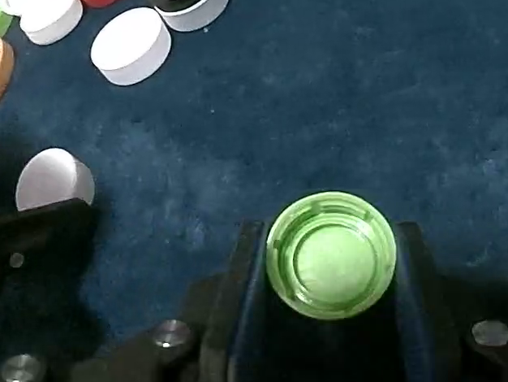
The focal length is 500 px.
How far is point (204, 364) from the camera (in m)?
0.074
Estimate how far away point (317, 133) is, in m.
0.152
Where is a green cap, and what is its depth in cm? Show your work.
Position in the image: (331, 266)
Opposite edges: (331, 192), (331, 320)
Apparent size = 320 - 192 = 128 px
True size: about 3.0 cm
Distance = focal length * true size / apparent size = 500 * 3.0 / 128 = 11.7 cm
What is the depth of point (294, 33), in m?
0.174
